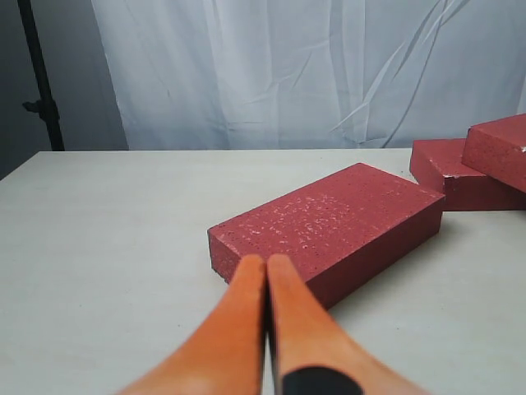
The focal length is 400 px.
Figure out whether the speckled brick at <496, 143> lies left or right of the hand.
right
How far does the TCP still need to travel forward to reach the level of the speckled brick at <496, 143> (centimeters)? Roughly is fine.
35
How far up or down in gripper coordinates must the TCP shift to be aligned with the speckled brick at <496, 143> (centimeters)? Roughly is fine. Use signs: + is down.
5
